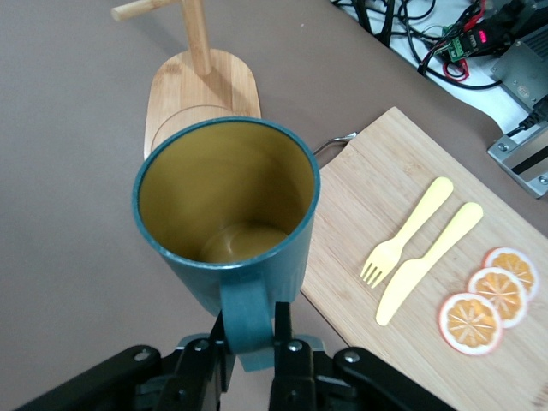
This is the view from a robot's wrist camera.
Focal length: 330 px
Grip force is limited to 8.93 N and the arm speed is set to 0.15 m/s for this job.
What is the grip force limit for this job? The grip force limit is 8.93 N.
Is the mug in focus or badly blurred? Mostly in focus.
When you look at this photo, can you tell me which of the two, pixel column 145, row 35 or pixel column 132, row 221, is positioned farther away from the camera that took it? Return JSON. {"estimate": "pixel column 145, row 35"}
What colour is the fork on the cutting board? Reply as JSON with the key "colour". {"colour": "yellow"}
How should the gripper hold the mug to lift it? By the handle, keeping it upright.
Could you tell me how far apart the cup seen at column 227, row 214 and pixel column 55, row 190 really are? I need it in m. Return JSON. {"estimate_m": 0.261}
Estimate the distance from the camera to pixel column 169, row 139. I need it in m. Return JSON. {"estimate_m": 0.154}
From the camera, how far is the cup seen at column 227, row 214? I need it in m. Return JSON. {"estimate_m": 0.213}
